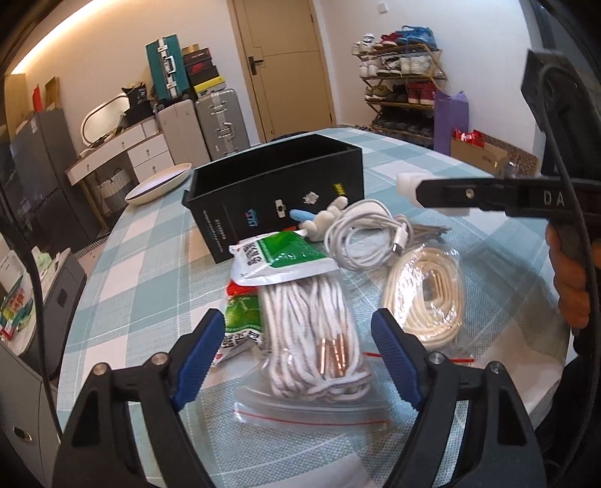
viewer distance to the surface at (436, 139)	112 centimetres
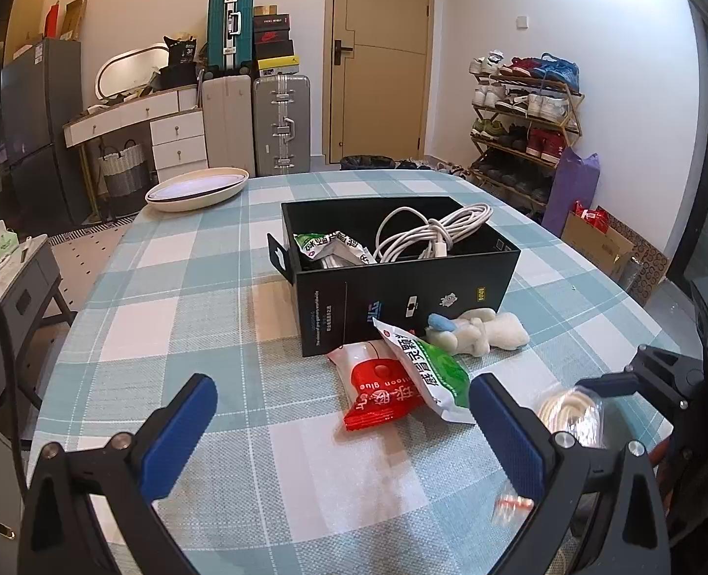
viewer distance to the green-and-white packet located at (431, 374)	17 centimetres
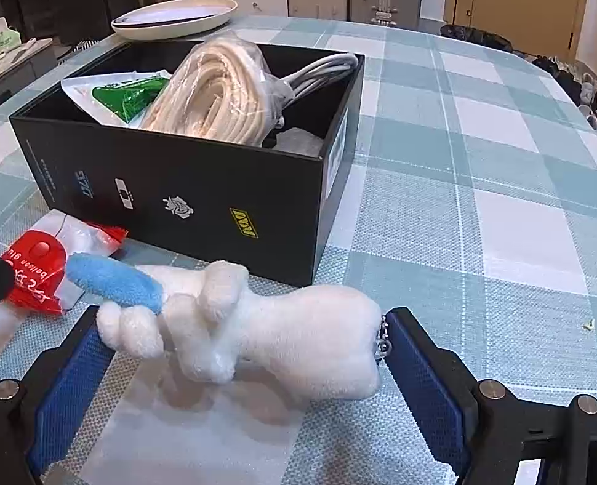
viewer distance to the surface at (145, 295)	11 centimetres
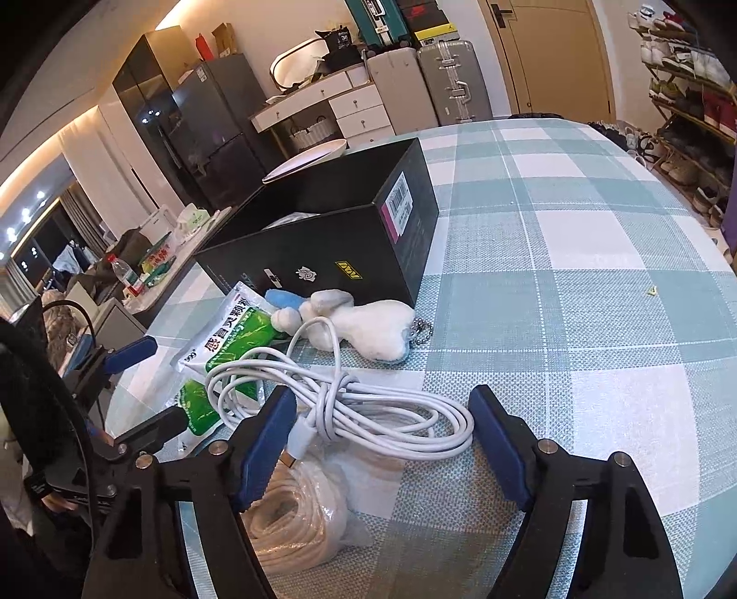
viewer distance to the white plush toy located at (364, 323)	15 centimetres
